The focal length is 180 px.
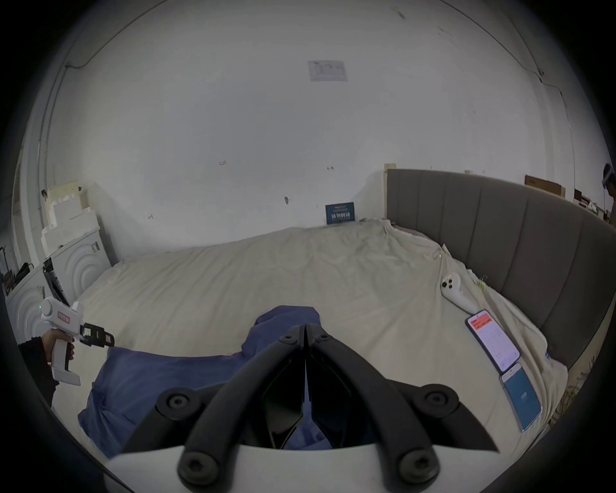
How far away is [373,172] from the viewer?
3.294 feet

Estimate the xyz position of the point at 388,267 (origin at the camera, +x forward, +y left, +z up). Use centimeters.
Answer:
(53.8, -25.2, -6.4)

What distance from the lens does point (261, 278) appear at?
588 mm

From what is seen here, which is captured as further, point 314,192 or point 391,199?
point 314,192

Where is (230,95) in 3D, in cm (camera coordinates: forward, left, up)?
(74.4, 44.6, 87.2)

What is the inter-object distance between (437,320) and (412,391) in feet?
1.244

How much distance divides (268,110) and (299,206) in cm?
59.6

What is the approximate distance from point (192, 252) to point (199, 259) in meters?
0.175

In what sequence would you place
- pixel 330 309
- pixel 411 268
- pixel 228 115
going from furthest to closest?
pixel 228 115 → pixel 411 268 → pixel 330 309

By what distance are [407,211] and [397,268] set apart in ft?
1.226

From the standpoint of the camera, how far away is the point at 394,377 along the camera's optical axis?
0.237 metres

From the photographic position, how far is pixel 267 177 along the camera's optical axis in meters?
0.965

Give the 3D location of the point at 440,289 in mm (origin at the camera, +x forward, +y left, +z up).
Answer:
(392, -348, -112)

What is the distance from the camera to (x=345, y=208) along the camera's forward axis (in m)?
1.074

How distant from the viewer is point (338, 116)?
862mm

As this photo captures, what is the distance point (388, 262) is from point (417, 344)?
12.57 inches

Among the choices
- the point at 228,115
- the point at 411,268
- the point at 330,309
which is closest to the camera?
the point at 330,309

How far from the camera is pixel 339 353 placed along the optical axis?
0.072 metres

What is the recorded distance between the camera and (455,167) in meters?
1.006

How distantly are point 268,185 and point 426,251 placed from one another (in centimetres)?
85.5

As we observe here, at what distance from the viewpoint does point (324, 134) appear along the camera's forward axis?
90.1cm

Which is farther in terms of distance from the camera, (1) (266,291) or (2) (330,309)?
(1) (266,291)

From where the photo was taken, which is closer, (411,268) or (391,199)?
(411,268)
